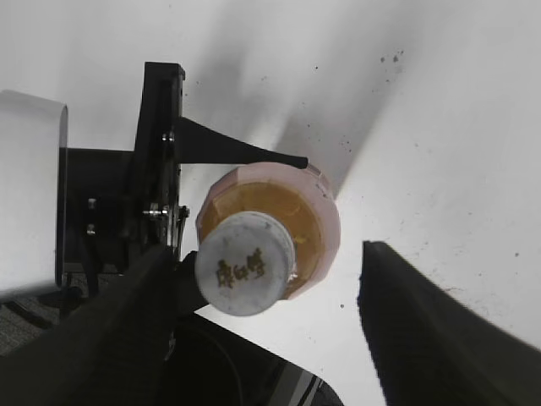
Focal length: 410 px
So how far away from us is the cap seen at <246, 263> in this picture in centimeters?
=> 12.0 centimetres
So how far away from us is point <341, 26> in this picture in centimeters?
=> 31.5 centimetres
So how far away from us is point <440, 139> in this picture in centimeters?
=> 31.4 centimetres
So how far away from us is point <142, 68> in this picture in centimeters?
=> 34.5 centimetres
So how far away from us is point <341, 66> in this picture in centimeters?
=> 31.9 centimetres
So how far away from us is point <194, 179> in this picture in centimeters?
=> 35.0 centimetres
